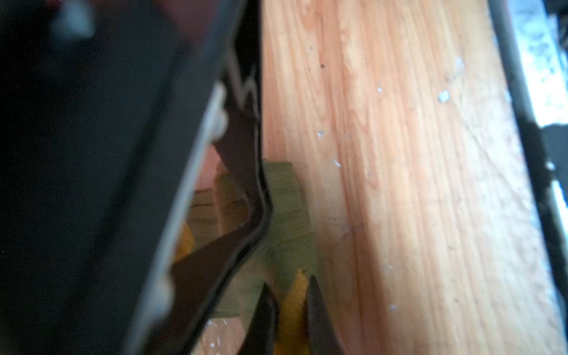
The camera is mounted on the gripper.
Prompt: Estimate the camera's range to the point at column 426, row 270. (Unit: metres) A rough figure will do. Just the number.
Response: 0.09

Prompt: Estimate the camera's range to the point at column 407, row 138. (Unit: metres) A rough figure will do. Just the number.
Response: 0.09

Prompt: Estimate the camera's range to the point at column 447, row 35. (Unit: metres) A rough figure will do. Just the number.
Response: 0.09

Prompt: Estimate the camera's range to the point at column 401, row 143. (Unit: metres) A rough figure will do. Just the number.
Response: 0.10

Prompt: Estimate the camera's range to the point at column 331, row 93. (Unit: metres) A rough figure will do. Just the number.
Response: 0.11

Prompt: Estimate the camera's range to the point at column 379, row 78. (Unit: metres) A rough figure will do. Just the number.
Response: 0.10

